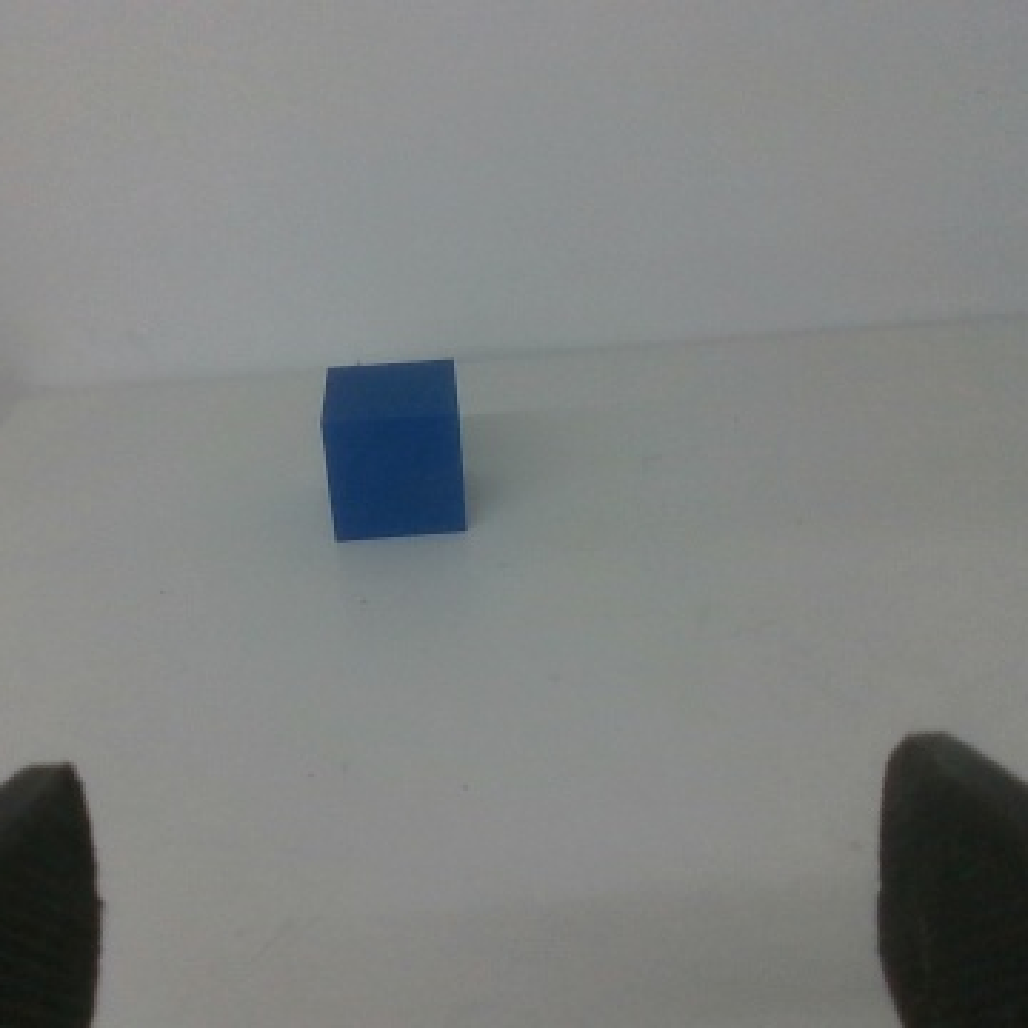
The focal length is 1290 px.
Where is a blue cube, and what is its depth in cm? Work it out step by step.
Pixel: (395, 452)
Edge pixels: (326, 455), (460, 444)
Apparent span = sqrt((460 - 326)**2 + (455 - 444)**2) = 134 px
Actual span ~ 4.9 cm
Distance = focal length * actual span / apparent span = 1290 * 4.9 / 134 = 47.2 cm
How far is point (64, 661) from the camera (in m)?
0.44
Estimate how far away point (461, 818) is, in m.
0.36
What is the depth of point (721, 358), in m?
0.62
